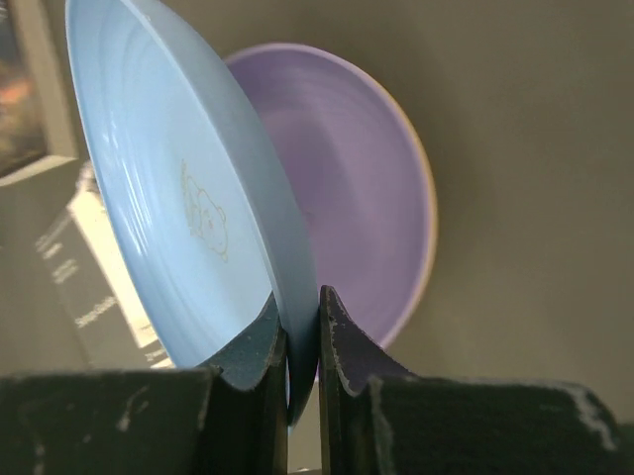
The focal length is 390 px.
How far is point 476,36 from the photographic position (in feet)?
0.68

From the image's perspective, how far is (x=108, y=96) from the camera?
18.1 cm

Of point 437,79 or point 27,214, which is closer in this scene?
point 437,79

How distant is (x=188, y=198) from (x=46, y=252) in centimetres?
31.6

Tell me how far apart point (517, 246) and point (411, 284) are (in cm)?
6.3

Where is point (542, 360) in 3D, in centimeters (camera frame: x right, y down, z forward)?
(12.8, 6.8, 21.8)

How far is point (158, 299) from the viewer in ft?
0.72

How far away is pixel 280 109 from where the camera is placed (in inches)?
9.76

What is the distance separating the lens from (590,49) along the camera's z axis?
18.7 centimetres

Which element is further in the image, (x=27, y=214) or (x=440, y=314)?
(x=27, y=214)

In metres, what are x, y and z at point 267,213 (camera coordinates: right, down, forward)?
(-0.012, -0.007, 0.094)

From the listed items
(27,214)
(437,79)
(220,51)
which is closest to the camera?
(437,79)

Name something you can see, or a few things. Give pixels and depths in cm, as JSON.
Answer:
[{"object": "lavender plate", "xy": [367, 198], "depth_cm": 23.3}]

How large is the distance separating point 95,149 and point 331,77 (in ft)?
0.44

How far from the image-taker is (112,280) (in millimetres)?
356

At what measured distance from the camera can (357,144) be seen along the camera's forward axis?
230 millimetres

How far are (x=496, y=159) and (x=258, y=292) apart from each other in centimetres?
14.9

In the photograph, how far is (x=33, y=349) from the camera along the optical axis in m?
0.46
